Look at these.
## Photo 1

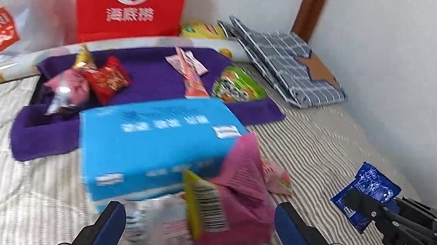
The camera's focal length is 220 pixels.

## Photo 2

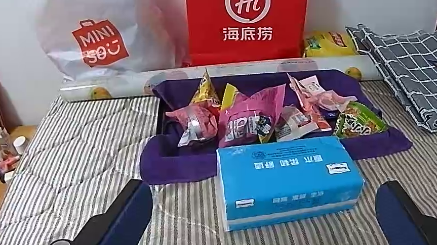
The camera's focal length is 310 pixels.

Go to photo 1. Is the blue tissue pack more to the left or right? Left
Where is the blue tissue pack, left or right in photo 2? Right
